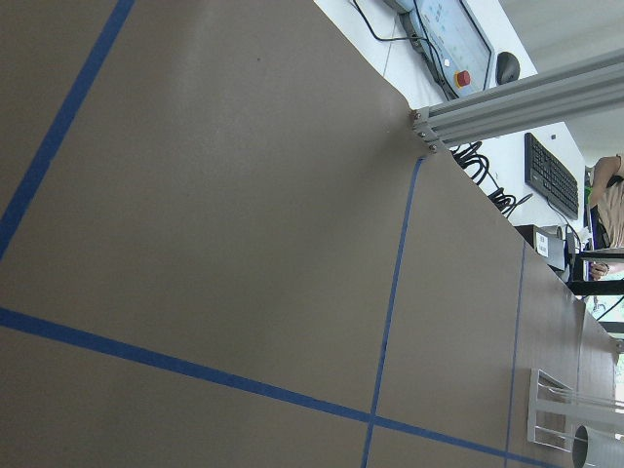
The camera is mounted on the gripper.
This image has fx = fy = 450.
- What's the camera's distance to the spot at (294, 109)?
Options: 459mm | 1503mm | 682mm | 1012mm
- 459mm
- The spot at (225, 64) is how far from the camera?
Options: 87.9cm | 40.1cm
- 40.1cm
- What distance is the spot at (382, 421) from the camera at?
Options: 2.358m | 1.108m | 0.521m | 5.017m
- 0.521m
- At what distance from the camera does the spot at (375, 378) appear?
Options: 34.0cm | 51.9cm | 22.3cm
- 51.9cm
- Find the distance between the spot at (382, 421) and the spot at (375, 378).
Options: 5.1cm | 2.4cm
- 5.1cm
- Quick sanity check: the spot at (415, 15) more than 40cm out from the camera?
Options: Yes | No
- Yes
